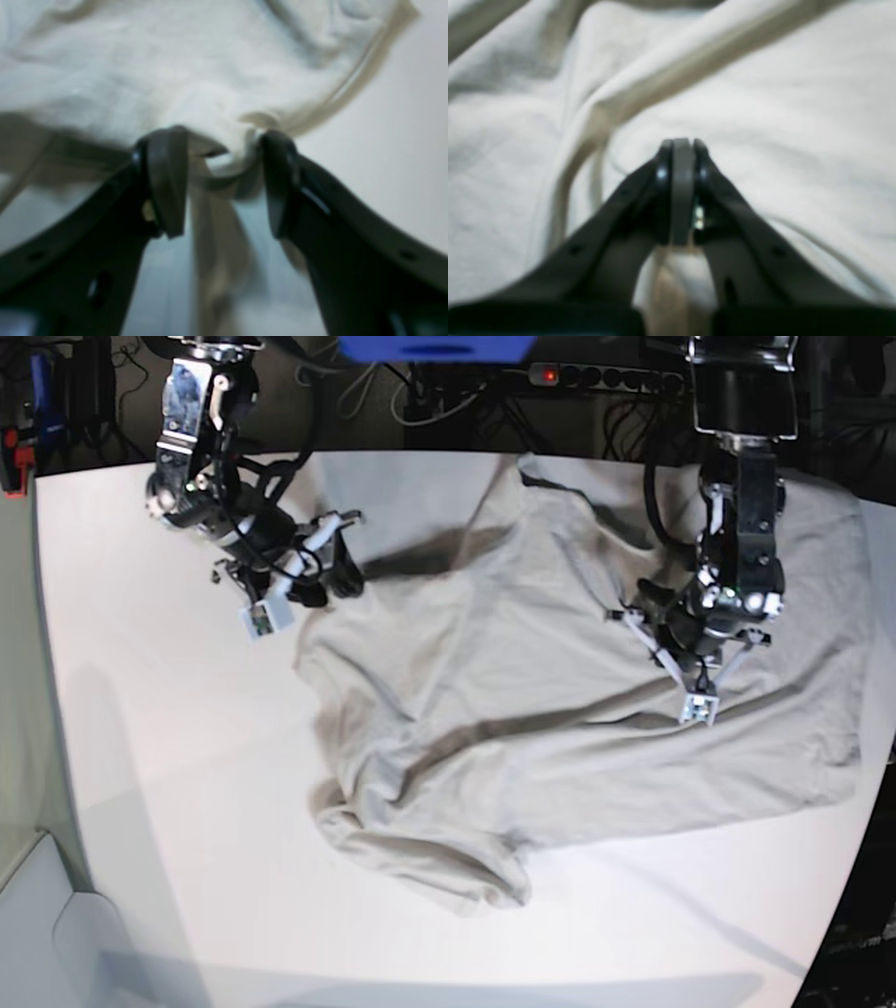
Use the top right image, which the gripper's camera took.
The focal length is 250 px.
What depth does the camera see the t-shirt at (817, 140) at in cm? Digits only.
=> 12.4
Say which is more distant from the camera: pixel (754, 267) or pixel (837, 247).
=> pixel (837, 247)
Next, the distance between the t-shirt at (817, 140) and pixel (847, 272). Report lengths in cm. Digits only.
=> 6.6
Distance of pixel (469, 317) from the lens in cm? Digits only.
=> 3.9
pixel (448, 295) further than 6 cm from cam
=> yes
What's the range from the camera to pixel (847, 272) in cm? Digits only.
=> 12.0
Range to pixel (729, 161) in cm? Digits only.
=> 13.0
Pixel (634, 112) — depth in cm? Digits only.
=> 13.5
